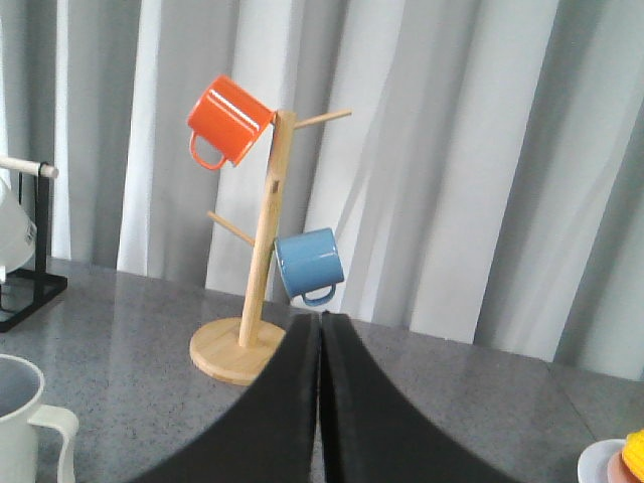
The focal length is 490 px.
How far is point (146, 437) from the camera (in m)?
0.441
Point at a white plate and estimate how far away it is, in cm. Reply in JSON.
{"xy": [594, 460], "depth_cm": 47.3}
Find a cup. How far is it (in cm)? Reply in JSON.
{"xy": [307, 257], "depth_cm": 54.1}
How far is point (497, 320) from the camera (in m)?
0.735
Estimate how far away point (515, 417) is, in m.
0.575
